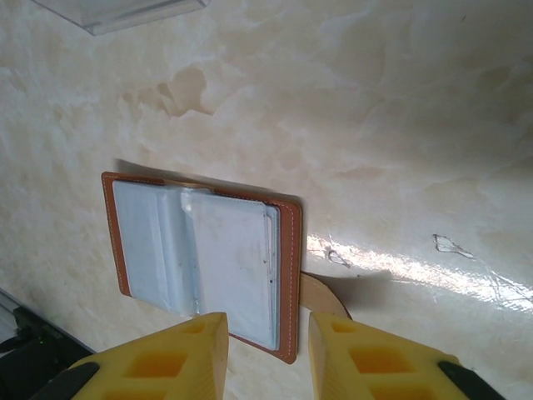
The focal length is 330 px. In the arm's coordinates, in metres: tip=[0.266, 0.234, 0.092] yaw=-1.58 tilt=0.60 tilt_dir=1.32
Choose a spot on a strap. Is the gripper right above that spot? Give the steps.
Strap: pixel (317, 297)
Going straight down, the gripper lands at: (361, 232)
Gap right in the image ≈ -0.020 m
Gap up in the image ≈ -0.043 m
Image right, in the arm's axes = (cos(yaw), sin(yaw)) = (cos(-1.58), sin(-1.58)) = (-0.009, -1.000)
Image up, in the arm's axes = (-sin(yaw), cos(yaw)) = (1.000, -0.009)
Move = gap right × image right + gap up × image up = -0.020 × (-0.009, -1.000) + (-0.043) × (1.000, -0.009) = (-0.043, 0.020) m
New position = tip + move = (0.266, 0.234) + (-0.043, 0.020) = (0.223, 0.254) m
Length of the move = √((-0.043)² + 0.020²) = 0.047 m
Lined up (within 0.02 m)? 0.047 ≥ 0.02, so no
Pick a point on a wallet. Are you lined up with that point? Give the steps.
Wallet: pixel (202, 247)
Going straight down, the gripper lands at: (361, 232)
Gap right in the image ≈ -0.095 m
Gap up in the image ≈ -0.028 m
Image right, in the arm's axes = (cos(yaw), sin(yaw)) = (cos(-1.58), sin(-1.58)) = (-0.009, -1.000)
Image up, in the arm's axes = (-sin(yaw), cos(yaw)) = (1.000, -0.009)
Move = gap right × image right + gap up × image up = -0.095 × (-0.009, -1.000) + (-0.028) × (1.000, -0.009) = (-0.027, 0.095) m
New position = tip + move = (0.266, 0.234) + (-0.027, 0.095) = (0.239, 0.329) m
Length of the move = √((-0.027)² + 0.095²) = 0.099 m
Lined up (within 0.02 m)? 0.099 ≥ 0.02, so no
